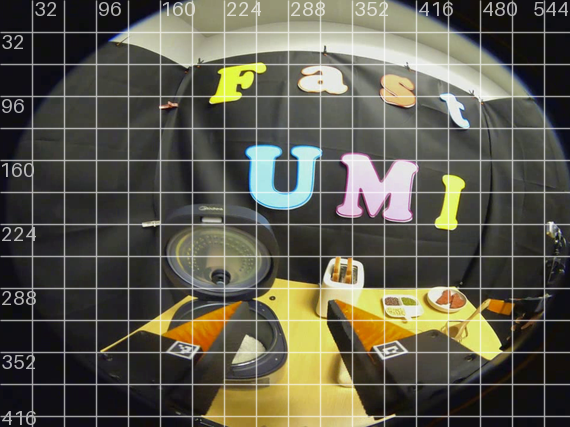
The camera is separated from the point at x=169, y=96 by 73.0 cm.
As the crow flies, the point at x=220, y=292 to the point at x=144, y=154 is 82.5 cm.
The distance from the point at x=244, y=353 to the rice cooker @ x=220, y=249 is 28.1 cm.
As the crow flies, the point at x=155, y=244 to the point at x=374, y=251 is 106.5 cm.
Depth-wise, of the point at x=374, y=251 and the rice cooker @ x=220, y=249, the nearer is the rice cooker @ x=220, y=249.
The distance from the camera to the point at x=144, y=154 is 69.6 cm.
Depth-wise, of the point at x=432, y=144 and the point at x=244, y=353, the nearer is the point at x=244, y=353.
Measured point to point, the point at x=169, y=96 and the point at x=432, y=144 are 138.5 cm apart.
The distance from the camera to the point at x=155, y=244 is 82.1 cm.
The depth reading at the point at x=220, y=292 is 36.7 cm.
